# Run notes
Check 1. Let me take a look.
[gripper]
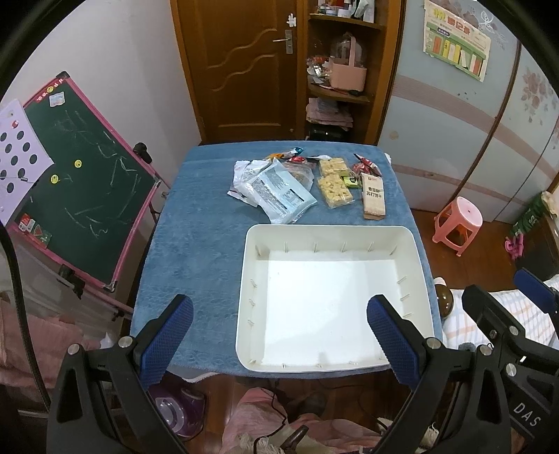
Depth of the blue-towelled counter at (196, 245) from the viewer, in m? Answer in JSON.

{"estimate_m": 0.458}

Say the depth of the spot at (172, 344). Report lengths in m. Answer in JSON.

{"estimate_m": 0.083}

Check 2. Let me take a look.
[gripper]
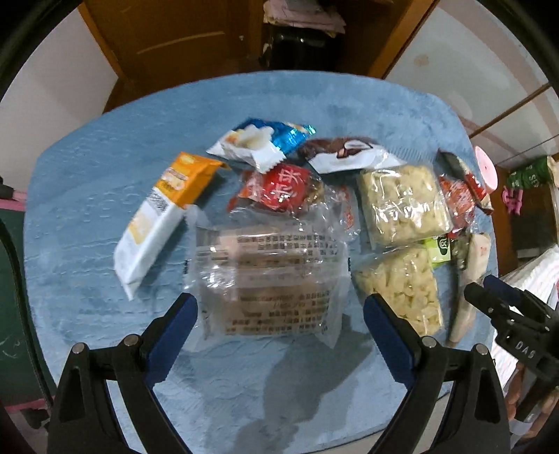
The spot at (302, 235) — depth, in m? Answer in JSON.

{"estimate_m": 0.136}

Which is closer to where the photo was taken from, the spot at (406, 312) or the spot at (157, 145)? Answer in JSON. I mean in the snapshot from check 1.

{"estimate": "spot at (406, 312)"}

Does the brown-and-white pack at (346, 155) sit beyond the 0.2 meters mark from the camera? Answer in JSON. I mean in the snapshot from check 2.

{"estimate": false}

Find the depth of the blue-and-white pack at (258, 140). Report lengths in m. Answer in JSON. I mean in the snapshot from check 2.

{"estimate_m": 0.137}

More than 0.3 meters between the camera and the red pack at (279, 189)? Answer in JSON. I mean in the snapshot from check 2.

{"estimate": false}

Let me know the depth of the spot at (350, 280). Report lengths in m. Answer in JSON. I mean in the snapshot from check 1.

{"estimate_m": 0.403}

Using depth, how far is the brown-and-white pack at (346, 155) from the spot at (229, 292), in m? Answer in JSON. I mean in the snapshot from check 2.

{"estimate_m": 0.131}

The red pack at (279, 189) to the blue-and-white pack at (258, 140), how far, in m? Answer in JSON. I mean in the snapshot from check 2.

{"estimate_m": 0.039}

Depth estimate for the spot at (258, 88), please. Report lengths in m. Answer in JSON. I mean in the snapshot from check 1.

{"estimate_m": 1.313}

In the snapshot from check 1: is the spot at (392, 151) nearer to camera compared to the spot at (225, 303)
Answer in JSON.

{"estimate": false}

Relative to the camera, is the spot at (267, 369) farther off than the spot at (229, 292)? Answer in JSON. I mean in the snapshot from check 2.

{"estimate": true}

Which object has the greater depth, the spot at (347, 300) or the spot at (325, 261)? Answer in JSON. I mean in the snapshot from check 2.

{"estimate": "spot at (347, 300)"}

